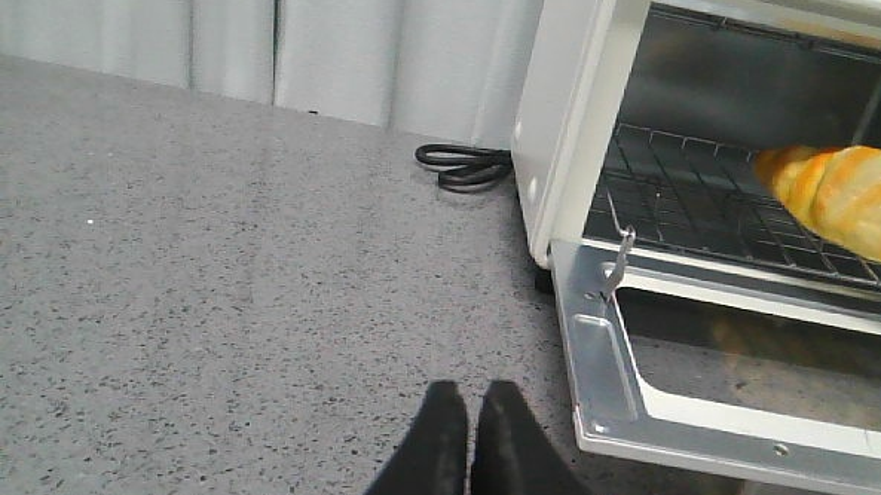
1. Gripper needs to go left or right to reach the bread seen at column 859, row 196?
right
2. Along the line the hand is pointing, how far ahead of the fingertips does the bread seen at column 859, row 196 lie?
roughly 0.272 meters
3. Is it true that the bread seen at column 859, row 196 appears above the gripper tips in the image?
yes
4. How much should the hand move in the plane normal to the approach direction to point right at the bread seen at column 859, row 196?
0.207 meters to the right, then 0.051 meters down
